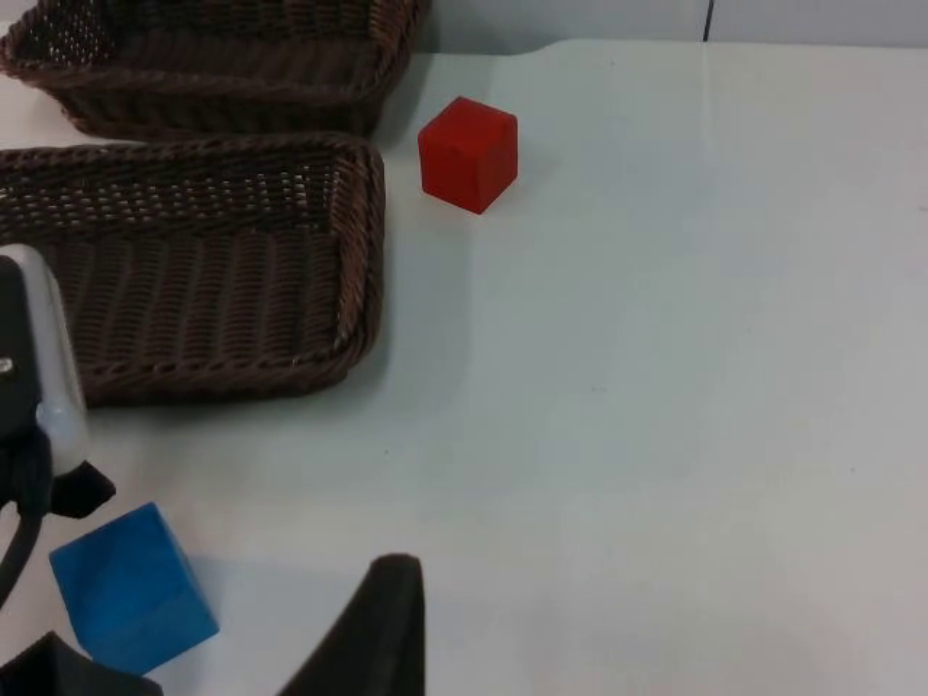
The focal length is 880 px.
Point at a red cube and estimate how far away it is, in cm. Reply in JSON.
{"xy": [467, 152], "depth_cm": 55.9}
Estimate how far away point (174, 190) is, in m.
0.56
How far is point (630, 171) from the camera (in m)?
0.61
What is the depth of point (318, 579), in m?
0.42
